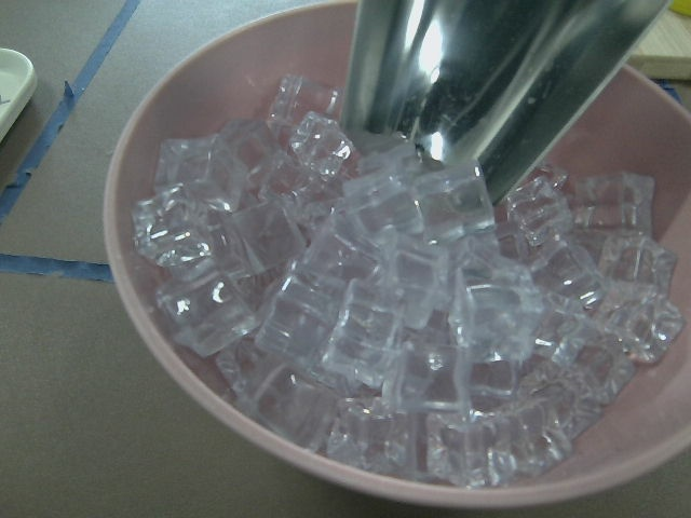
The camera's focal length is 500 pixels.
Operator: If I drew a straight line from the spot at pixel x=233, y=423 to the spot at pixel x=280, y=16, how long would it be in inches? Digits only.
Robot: 6.6
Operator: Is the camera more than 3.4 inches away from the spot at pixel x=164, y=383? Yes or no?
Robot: yes
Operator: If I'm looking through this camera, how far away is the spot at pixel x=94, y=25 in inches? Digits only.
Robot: 14.3
